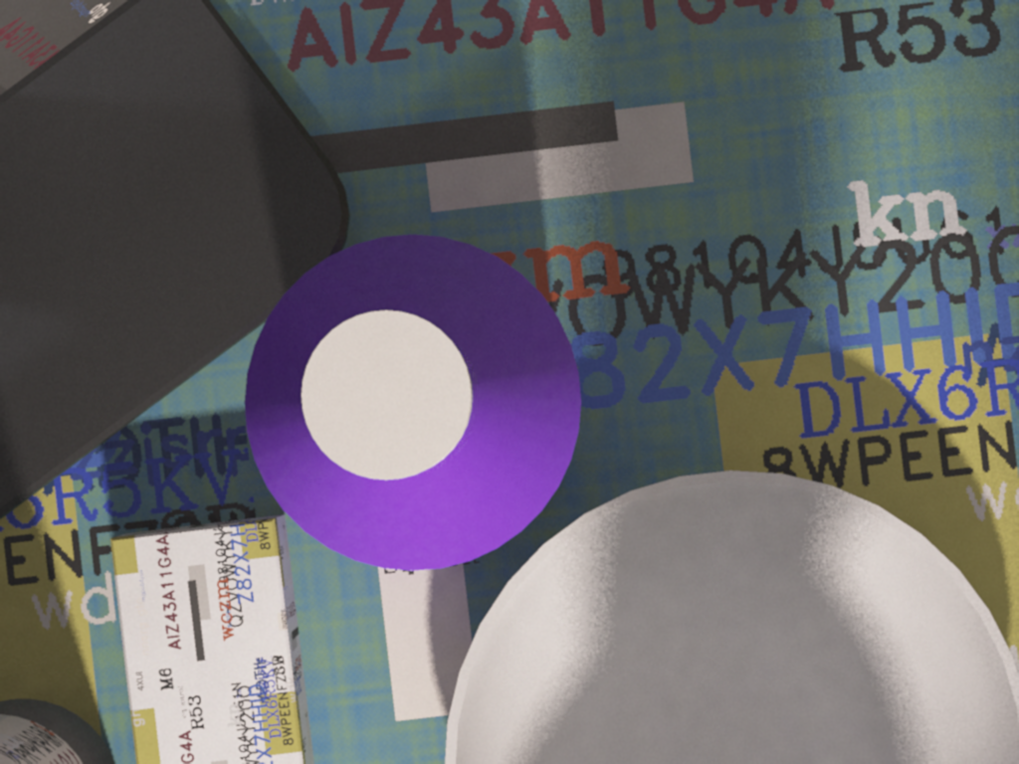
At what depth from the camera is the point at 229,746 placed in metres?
0.684

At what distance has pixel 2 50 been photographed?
588 mm

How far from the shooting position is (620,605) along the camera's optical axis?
71.0cm

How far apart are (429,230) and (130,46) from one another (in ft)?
0.346

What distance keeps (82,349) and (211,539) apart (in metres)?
0.074

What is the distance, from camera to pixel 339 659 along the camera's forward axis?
719mm

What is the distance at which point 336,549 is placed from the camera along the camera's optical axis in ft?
1.746

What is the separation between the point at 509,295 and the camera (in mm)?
520

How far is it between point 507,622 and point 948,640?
0.130 m

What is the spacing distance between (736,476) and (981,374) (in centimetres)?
9.5

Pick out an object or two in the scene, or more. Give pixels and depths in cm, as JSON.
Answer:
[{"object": "bottle", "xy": [412, 402], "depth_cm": 41.9}]

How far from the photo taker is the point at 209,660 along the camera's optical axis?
685 millimetres

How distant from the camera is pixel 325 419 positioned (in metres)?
0.419

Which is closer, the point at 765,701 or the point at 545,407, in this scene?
the point at 545,407

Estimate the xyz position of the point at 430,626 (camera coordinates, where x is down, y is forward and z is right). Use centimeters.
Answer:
(7.4, 71.9, -2.4)

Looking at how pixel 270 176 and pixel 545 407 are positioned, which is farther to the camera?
pixel 270 176

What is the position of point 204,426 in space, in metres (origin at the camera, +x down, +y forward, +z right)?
(0.013, 0.720, -0.093)
